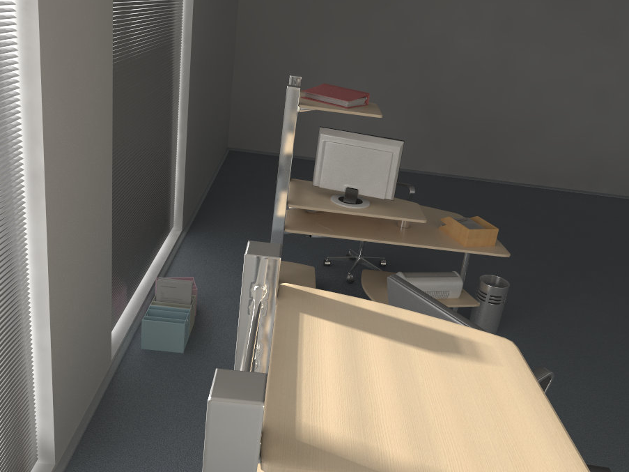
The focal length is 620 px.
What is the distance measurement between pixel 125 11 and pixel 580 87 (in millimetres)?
6489

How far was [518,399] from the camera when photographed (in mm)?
1025

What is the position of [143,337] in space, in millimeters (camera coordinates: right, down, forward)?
(-992, 587, 3605)

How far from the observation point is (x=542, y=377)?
243 centimetres

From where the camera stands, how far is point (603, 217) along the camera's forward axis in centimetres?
740

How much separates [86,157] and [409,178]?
5.80m

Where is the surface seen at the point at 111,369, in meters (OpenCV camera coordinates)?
(-1.10, 0.72, 3.37)

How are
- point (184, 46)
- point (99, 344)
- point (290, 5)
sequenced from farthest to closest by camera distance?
point (290, 5)
point (184, 46)
point (99, 344)

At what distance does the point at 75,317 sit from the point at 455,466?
7.30ft

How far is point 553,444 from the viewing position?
93 centimetres

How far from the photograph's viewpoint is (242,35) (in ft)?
25.1

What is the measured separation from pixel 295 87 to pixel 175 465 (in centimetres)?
201

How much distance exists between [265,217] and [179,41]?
6.34ft

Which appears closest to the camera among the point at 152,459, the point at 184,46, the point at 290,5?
the point at 152,459

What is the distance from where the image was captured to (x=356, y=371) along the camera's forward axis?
3.43 feet

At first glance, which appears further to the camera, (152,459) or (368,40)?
(368,40)

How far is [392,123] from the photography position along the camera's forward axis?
8045 mm

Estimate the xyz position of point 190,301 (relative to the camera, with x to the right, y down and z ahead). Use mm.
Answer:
(-766, 405, 3829)

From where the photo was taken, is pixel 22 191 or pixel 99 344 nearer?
pixel 22 191

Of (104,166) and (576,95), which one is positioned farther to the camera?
(576,95)

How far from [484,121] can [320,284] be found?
4.38 m

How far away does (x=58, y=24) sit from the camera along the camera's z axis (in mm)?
2164

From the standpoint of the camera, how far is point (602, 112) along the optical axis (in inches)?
315
